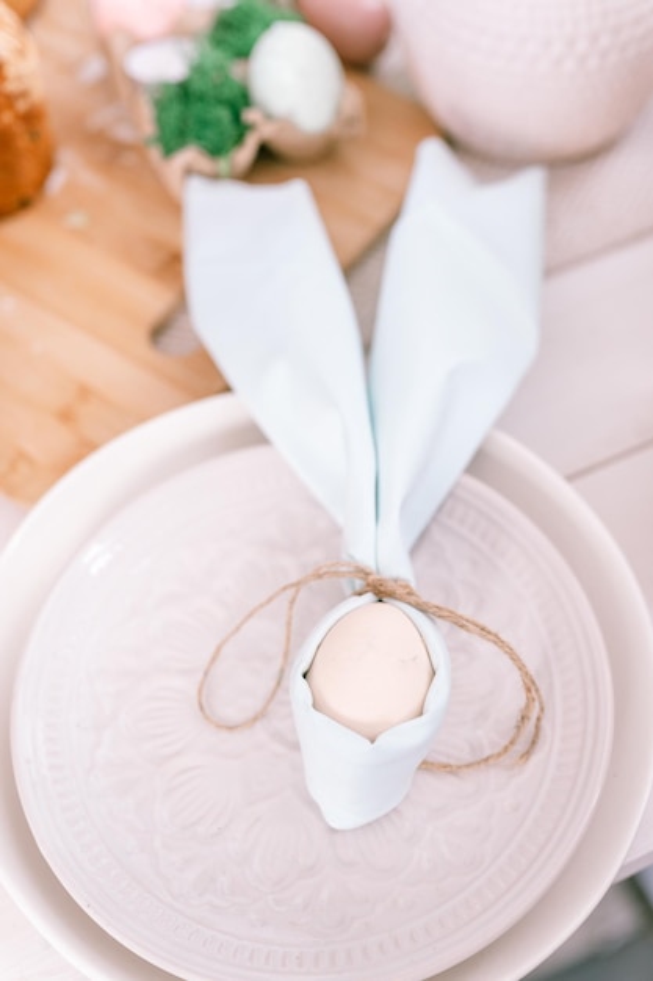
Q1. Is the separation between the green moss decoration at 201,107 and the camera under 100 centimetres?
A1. yes

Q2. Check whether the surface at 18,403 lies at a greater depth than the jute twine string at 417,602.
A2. yes

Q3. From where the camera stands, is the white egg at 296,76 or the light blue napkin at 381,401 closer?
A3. the light blue napkin

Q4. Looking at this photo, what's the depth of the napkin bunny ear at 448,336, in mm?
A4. about 630 millimetres

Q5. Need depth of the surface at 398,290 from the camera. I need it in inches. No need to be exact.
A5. about 26 inches

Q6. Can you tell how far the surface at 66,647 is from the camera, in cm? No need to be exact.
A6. about 60 centimetres

